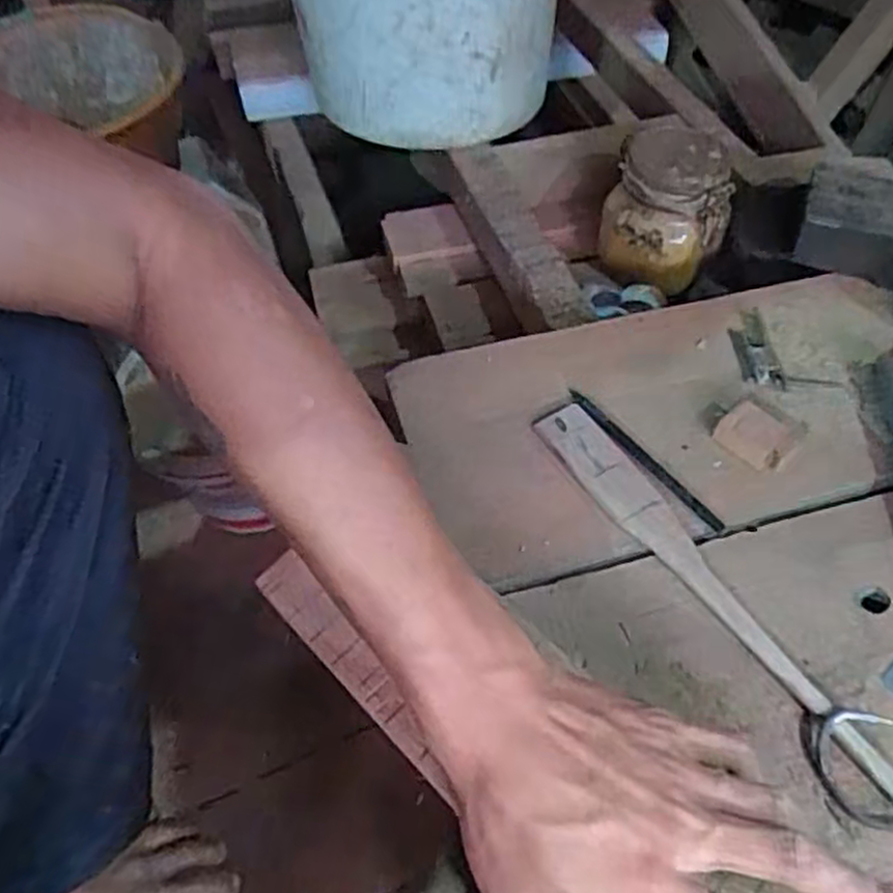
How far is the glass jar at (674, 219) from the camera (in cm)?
72.1
